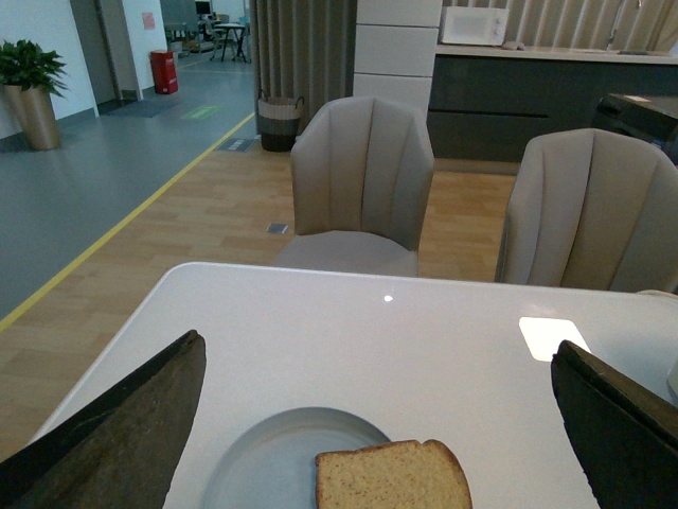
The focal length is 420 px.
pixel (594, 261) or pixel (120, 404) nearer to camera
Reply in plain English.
Of pixel (594, 261) and pixel (120, 404), the lower depth value goes to pixel (120, 404).
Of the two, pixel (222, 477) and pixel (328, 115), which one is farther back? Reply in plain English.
Seen from the camera, of pixel (222, 477) and pixel (328, 115) the further one is pixel (328, 115).
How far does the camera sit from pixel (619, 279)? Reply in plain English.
Pixel (619, 279) sits 117.4 centimeters from the camera.
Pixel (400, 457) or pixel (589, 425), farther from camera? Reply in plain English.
Depth comparison of pixel (400, 457) and pixel (589, 425): the farther is pixel (400, 457).
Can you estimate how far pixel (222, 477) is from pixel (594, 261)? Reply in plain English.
Going straight from pixel (594, 261) to pixel (222, 477) covers 114.8 centimeters.
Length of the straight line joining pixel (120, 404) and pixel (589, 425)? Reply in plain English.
Between pixel (120, 404) and pixel (589, 425), the distance is 9.1 centimeters.
